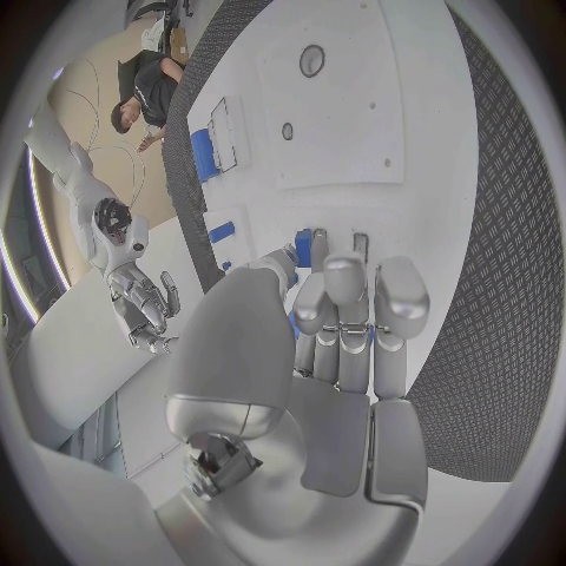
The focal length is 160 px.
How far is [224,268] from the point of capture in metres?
0.283

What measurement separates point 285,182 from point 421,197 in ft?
0.355

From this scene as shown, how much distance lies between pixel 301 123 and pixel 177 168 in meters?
0.437

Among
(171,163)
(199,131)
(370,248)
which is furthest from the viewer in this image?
(171,163)

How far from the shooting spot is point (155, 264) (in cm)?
111.1

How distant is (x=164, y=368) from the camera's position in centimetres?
120.0

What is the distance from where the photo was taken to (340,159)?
0.308 ft

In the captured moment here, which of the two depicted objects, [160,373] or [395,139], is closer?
[395,139]

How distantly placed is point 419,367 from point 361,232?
4.74 inches

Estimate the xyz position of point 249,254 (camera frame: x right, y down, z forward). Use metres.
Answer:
(-0.052, -0.037, 0.225)

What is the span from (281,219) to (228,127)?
0.346 ft

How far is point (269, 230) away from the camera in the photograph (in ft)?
0.608

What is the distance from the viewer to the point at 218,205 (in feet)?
0.820

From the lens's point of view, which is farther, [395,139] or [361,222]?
[361,222]

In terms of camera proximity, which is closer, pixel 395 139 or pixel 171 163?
pixel 395 139

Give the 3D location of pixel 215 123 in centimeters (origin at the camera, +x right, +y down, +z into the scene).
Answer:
(-8.7, -16.0, 14.7)

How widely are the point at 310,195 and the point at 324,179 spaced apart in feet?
0.070

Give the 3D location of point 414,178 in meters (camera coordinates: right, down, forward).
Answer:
(0.079, -0.053, 0.071)

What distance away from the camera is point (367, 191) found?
0.314ft

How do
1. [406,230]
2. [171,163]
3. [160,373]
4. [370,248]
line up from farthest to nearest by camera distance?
[160,373] > [171,163] > [370,248] > [406,230]

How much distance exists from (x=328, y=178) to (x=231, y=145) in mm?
113

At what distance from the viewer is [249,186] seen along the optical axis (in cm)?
17.9

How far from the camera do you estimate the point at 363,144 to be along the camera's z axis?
79 mm
